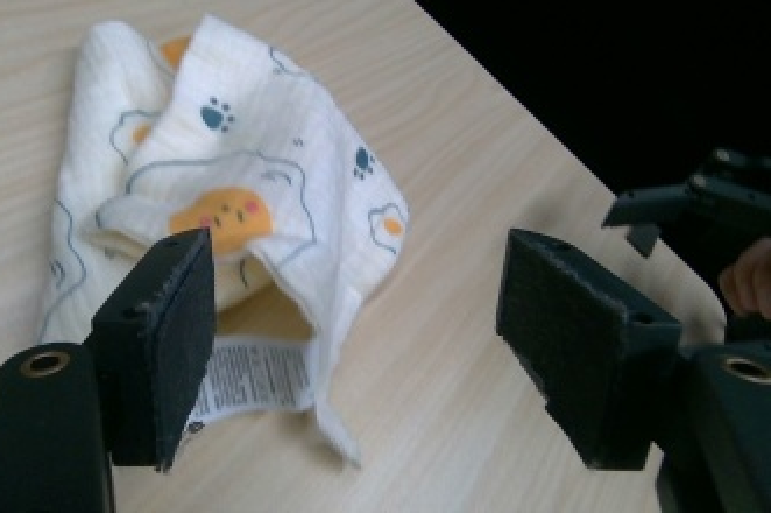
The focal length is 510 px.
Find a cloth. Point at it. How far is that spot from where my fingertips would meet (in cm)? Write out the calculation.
Where the fingertips would meet: at (357, 267), depth ≈ 11.4 cm
Cloth: at (220, 148), depth ≈ 20.8 cm
Forward = object depth - fingertip depth = 20.8 - 11.4 = 9.4 cm
Right of the fingertips ≈ -4.8 cm
Down from the fingertips ≈ -4.3 cm
Total distance = √(forward² + right² + down²) = √(9.4² + (-4.8)² + (-4.3)²) = 11.4 cm
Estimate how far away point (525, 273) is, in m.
0.093
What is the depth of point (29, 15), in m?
0.245
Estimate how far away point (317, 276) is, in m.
0.165
